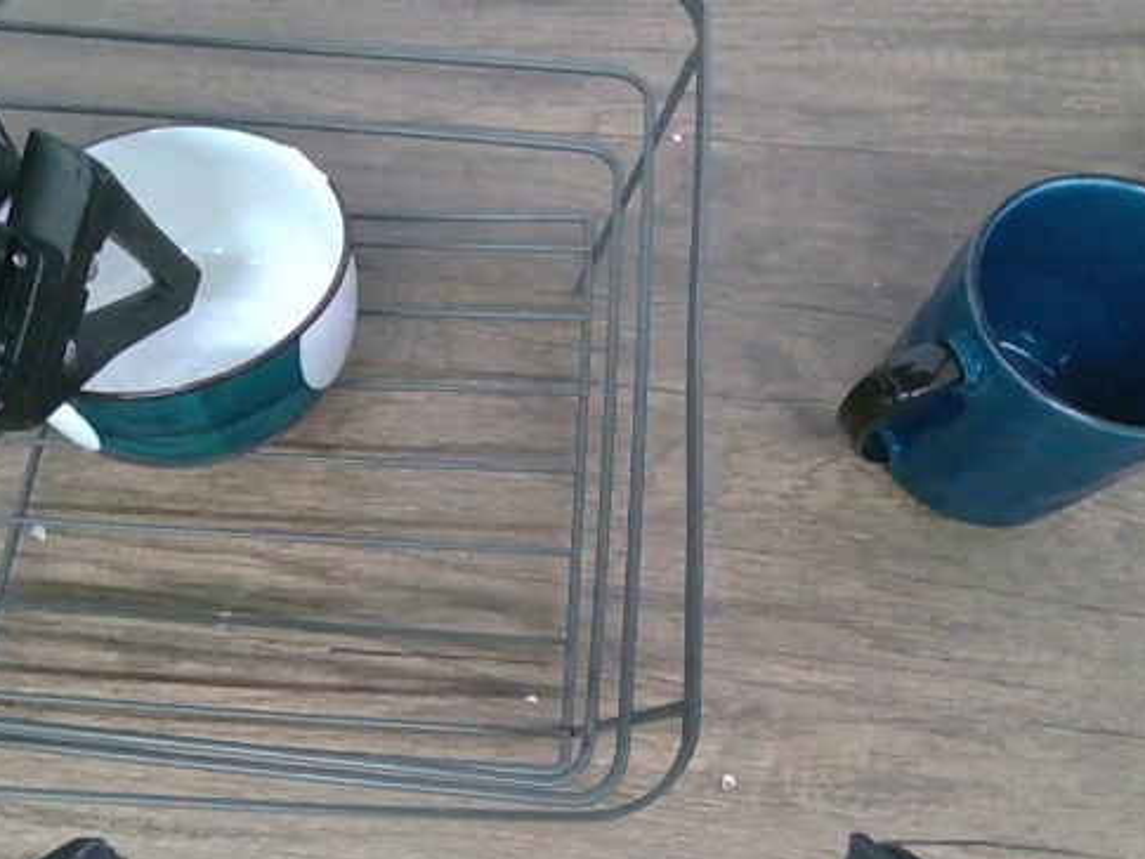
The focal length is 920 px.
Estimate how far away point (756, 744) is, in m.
0.31
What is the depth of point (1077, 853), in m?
0.30
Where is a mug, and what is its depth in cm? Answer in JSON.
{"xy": [1061, 359], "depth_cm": 33.6}
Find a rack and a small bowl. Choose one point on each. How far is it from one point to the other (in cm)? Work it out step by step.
Rack: pixel (426, 607), depth: about 32.1 cm
Small bowl: pixel (223, 378), depth: about 25.9 cm
Difference in the image plane: about 8.6 cm
Depth difference = 32.1 - 25.9 = 6.2 cm
Total distance = sqrt(difference in the image plane^2 + depth difference^2) = sqrt(8.6^2 + 6.2^2) = 10.6 cm
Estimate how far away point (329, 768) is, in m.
0.30
